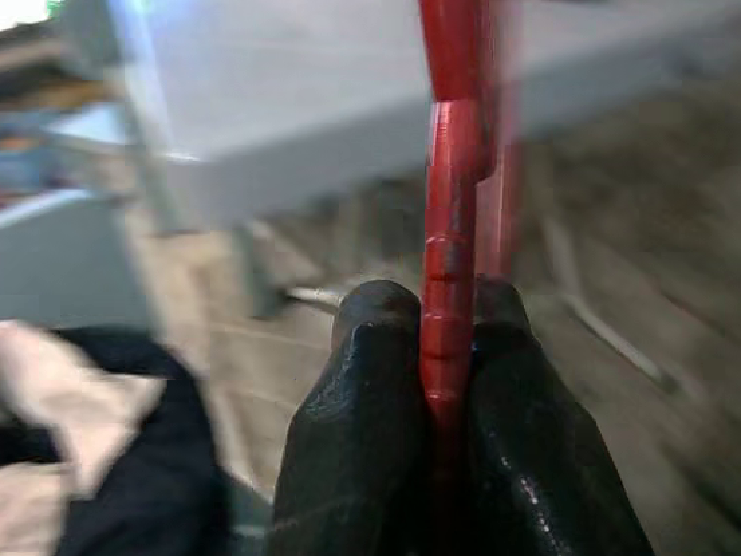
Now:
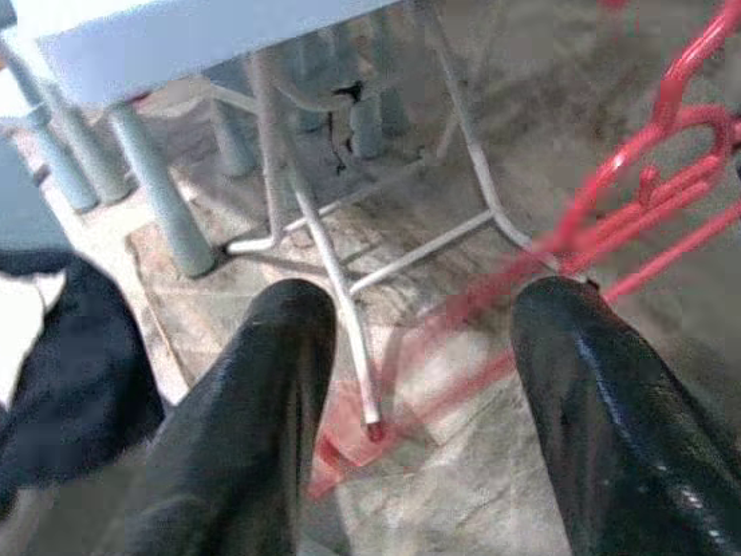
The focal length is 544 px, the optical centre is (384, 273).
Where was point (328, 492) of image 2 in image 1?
out of view
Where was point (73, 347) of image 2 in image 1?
[158, 466]
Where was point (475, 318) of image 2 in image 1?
hidden
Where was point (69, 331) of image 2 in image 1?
[155, 446]
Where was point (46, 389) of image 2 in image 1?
[128, 512]
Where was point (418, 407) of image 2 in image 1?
hidden
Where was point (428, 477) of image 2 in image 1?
out of view
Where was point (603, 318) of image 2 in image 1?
on the gripper
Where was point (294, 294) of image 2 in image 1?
on the gripper
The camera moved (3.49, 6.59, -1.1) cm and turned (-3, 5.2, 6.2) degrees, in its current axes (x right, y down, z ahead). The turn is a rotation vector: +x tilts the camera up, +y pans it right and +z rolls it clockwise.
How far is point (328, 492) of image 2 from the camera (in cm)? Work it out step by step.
Same point in image 1: out of view, so can't triangulate
Depth ≈ 84.8 cm
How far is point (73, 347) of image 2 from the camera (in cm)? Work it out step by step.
Same point in image 1: (158, 466)
Lens distortion: small
Corrected for the turn = (158, 466) rotated by (3, -5.2, -6.2) degrees = (124, 468)
Parallax in y = 468 − 347 = 121 px
Pixels from centre = 468 − 273 = 195 px
Depth = (focal length × move down − pixels from centre × move ahead) ÷ parallax = (544 × 6.59 − 195 × (-1.1)) ÷ 121 = (3584.96 − (-214.5)) ÷ 121 = 3799.46 ÷ 121 = 31.4 cm
